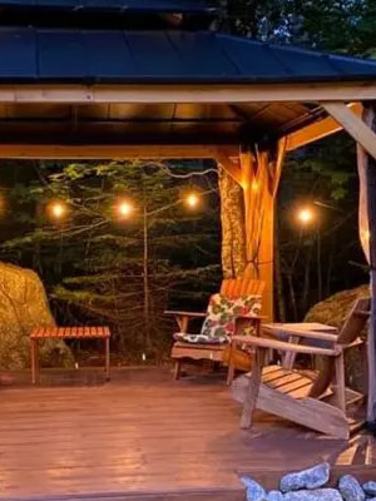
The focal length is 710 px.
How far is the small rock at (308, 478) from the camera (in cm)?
348.4
